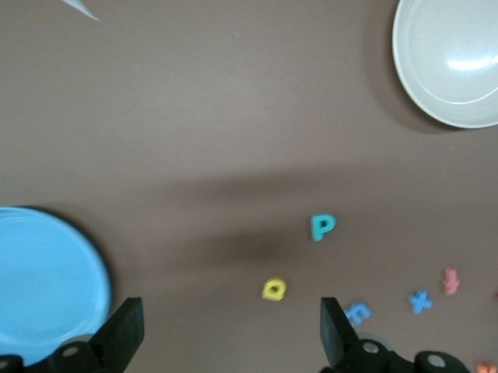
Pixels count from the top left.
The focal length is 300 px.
Question: For the next grasp on the blue plate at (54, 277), shift left or shift right? Tell me briefly.
Answer: The blue plate? left.

Question: How far away along the pointing direction is the blue plate from the gripper fingertips? Tell me briefly.
Answer: I'd say 18.3 cm.

